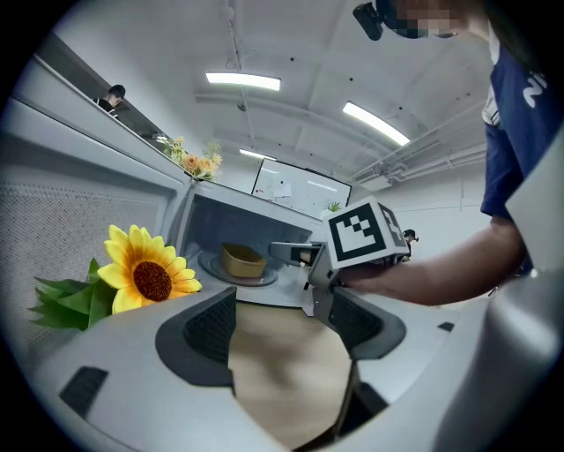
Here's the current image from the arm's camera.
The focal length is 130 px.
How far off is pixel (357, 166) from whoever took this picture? 3747 millimeters
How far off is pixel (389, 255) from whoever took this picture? 108 millimeters
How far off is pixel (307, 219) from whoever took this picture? 311 millimeters
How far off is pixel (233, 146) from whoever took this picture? 4468 millimeters
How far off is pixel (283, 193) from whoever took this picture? 1605 millimeters
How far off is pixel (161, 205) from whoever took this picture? 167 millimeters
